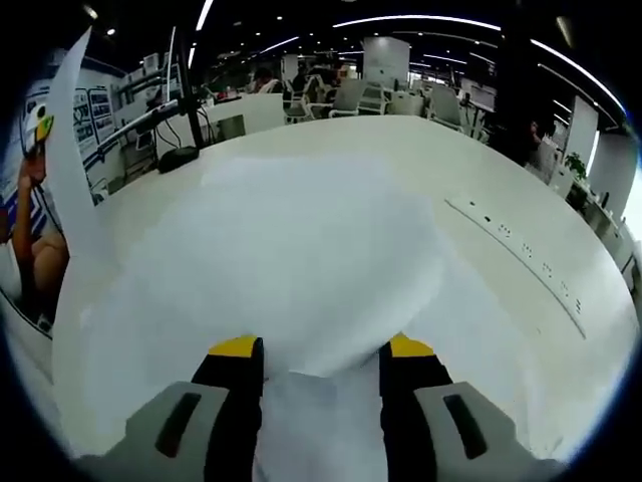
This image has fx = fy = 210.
> The surface at x=366, y=406 and the surface at x=367, y=121: which of them is farther from the lens?
a. the surface at x=366, y=406
b. the surface at x=367, y=121
b. the surface at x=367, y=121
> The surface at x=468, y=96 and the surface at x=360, y=240: which of them is farther from the lens?
a. the surface at x=360, y=240
b. the surface at x=468, y=96
b. the surface at x=468, y=96
> The surface at x=205, y=163 and the surface at x=266, y=69: which of them is farther from the lens?
a. the surface at x=205, y=163
b. the surface at x=266, y=69
b. the surface at x=266, y=69
> How far is the surface at x=484, y=223 from where the picture was taken?
a. 9.0cm
b. 20.3cm
c. 13.5cm
b. 20.3cm
> Estimate how far the surface at x=468, y=96 lies from the surface at x=484, y=223 in the physical scene.
a. 489.8cm
b. 273.4cm
b. 273.4cm
